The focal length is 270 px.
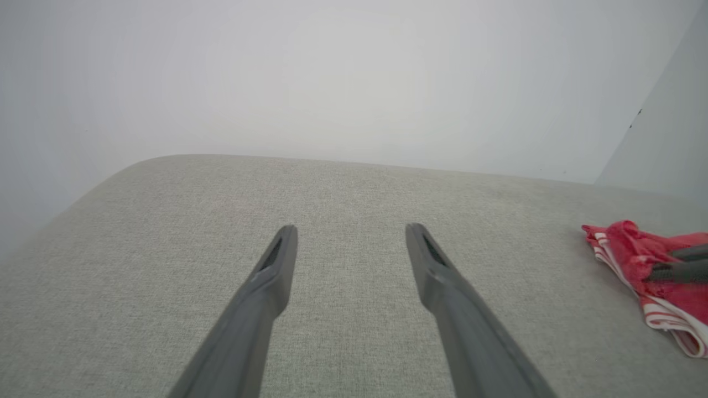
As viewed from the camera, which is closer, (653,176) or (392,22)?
(392,22)

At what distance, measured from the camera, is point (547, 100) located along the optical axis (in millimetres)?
590

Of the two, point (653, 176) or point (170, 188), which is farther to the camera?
point (653, 176)

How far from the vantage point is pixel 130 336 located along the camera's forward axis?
187 mm

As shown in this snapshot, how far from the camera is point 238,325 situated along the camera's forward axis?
0.06 m

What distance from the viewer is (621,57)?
54.1 cm

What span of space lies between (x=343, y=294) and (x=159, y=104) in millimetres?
583

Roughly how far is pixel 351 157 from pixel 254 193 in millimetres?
324

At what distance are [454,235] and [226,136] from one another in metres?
0.52

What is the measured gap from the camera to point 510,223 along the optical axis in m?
0.33

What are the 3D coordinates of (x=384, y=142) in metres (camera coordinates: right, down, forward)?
(0.070, -0.101, 0.624)

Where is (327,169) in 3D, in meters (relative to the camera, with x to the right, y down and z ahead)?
(-0.041, -0.027, 0.423)

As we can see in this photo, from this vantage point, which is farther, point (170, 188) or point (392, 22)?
point (392, 22)

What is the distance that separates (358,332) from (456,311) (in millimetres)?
154

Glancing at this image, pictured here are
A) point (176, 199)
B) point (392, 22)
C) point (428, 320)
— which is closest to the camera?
point (428, 320)

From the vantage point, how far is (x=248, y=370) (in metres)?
0.06

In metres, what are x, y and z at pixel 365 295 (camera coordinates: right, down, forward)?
(0.009, 0.090, 0.225)

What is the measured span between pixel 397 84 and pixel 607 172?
60.9 cm

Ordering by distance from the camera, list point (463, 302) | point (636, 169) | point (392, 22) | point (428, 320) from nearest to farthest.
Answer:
point (463, 302)
point (428, 320)
point (392, 22)
point (636, 169)

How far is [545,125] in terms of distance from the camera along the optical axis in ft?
2.04

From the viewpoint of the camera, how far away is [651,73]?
1.836 ft

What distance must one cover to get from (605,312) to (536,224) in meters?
0.12

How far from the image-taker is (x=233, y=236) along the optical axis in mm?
276
